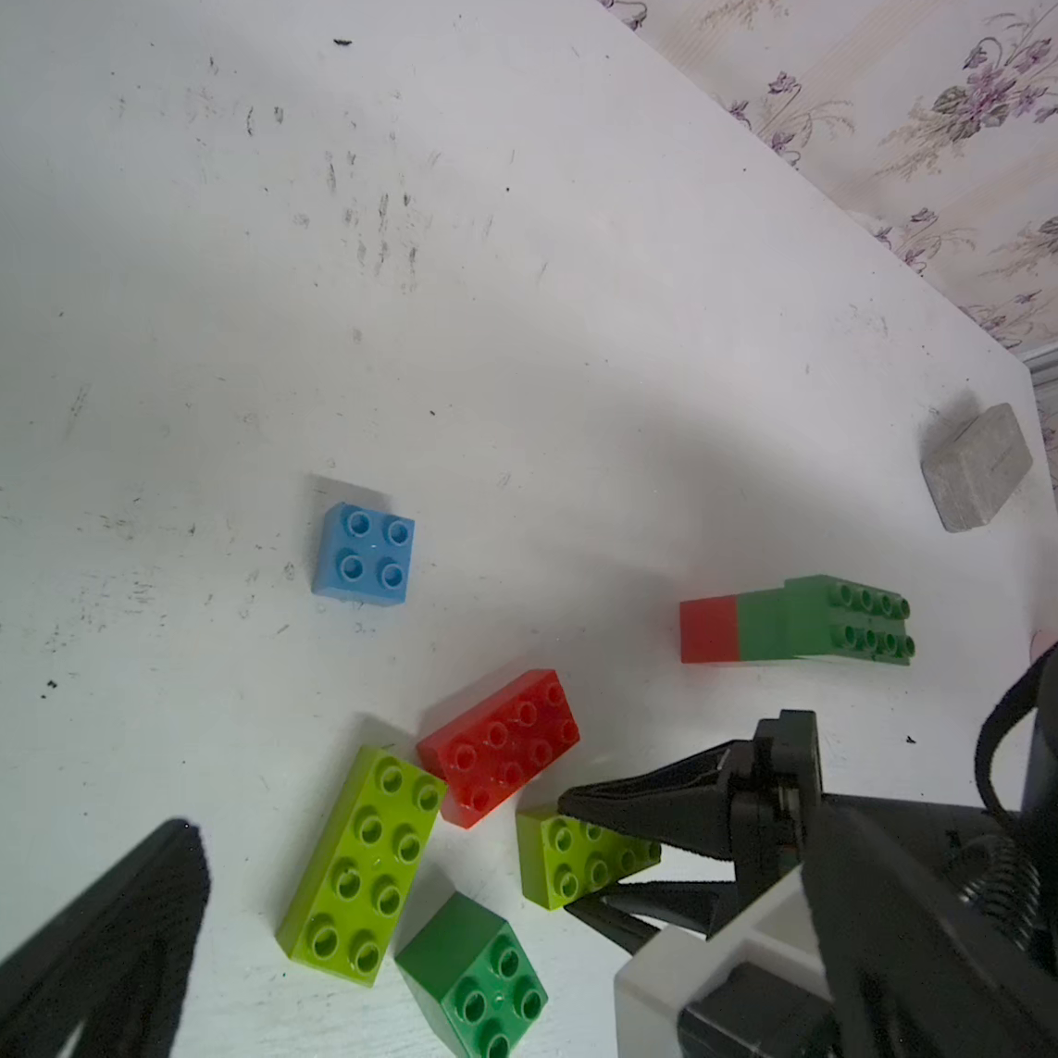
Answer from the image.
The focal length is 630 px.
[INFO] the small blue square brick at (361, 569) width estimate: 3.5 centimetres.
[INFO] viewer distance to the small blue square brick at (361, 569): 23.3 centimetres.
